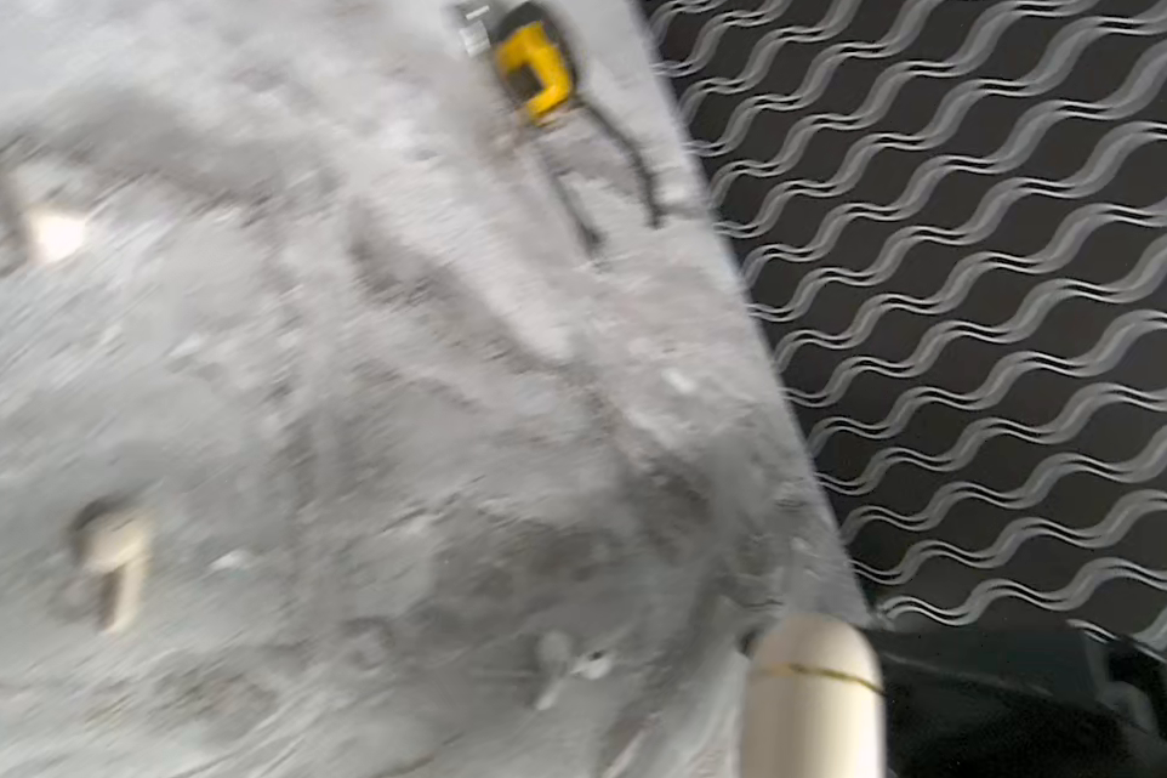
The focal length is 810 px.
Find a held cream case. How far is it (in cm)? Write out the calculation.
Pixel: (819, 748)
Endpoints: (740, 742), (884, 742)
Span in the image = 884 - 740 = 144 px
Physical span ~ 2.5 cm
Distance = focal length * physical span / span in the image = 810 * 2.5 / 144 = 14.1 cm
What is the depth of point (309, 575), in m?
0.29
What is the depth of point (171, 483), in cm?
25.7
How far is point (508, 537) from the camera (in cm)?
37.7
